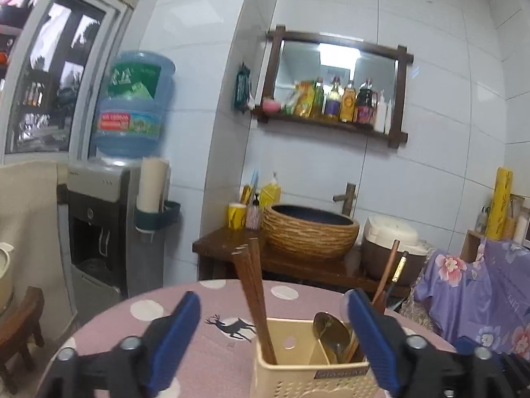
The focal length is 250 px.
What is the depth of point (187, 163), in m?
0.88
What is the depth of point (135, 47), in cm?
80.1
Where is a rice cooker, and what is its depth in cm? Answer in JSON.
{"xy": [382, 230], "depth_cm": 73.6}
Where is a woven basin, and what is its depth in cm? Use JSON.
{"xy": [304, 232], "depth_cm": 81.6}
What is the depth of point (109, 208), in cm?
65.8
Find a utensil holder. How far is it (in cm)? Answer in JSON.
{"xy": [304, 397], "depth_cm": 19.2}
